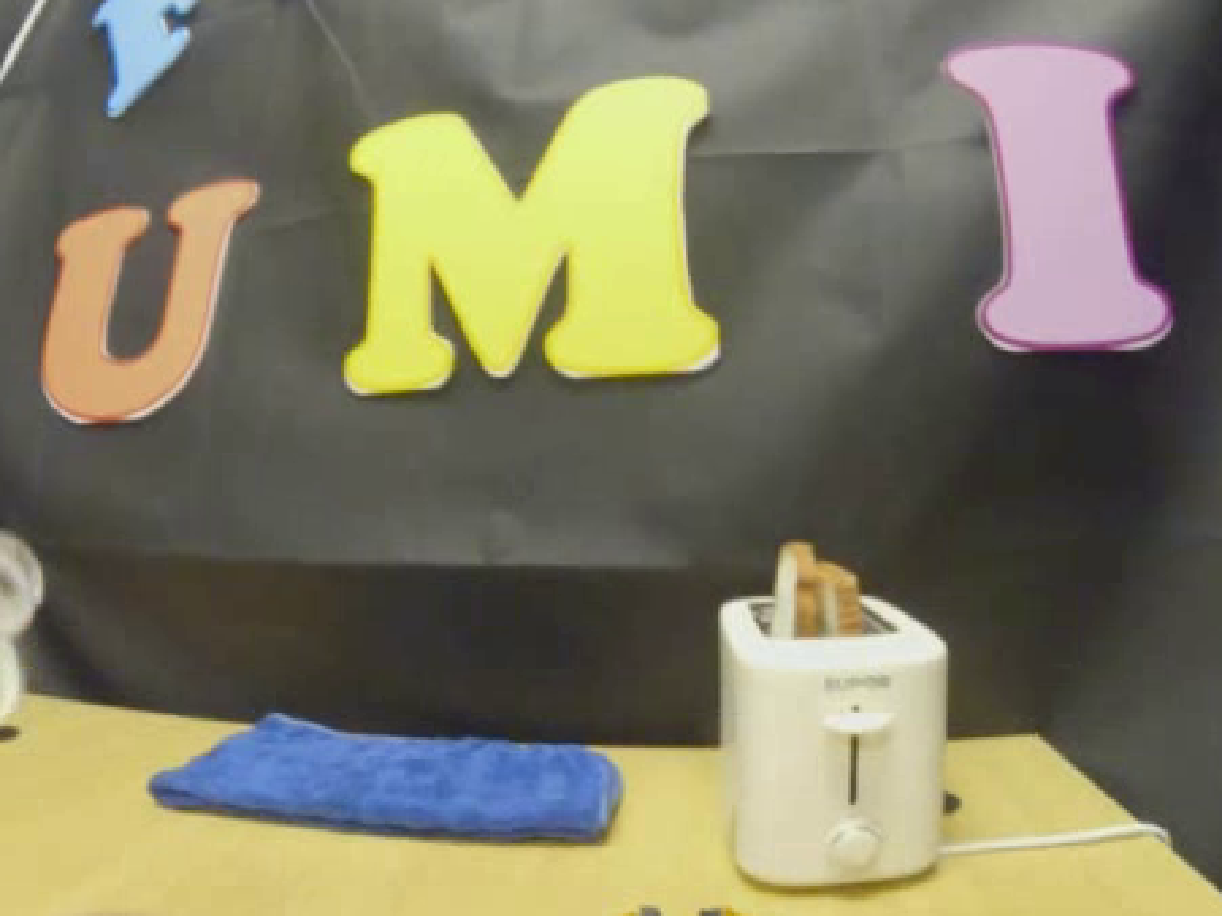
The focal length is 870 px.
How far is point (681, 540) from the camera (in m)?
0.707
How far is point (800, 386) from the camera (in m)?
0.679
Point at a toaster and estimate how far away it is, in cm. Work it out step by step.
Pixel: (838, 697)
Edges: (722, 741), (944, 741)
Size in the image = 944 - 722 = 222 px
Physical size: about 12.9 cm
Depth = focal length * physical size / size in the image = 870 * 12.9 / 222 = 50.6 cm
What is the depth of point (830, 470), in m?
0.683
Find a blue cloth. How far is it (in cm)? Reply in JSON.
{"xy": [405, 784], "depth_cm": 59.5}
